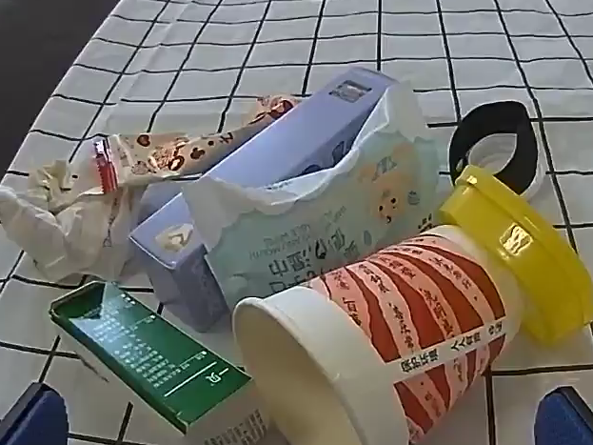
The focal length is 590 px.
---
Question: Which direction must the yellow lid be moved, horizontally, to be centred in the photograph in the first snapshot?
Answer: left

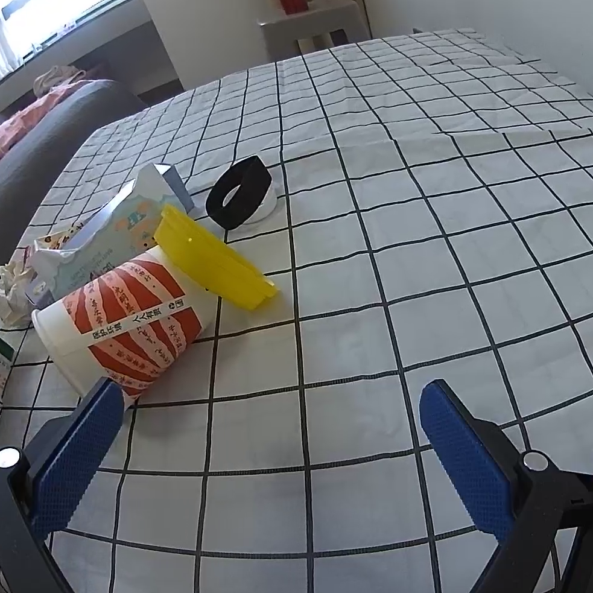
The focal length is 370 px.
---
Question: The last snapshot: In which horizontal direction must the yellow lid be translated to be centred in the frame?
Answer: right

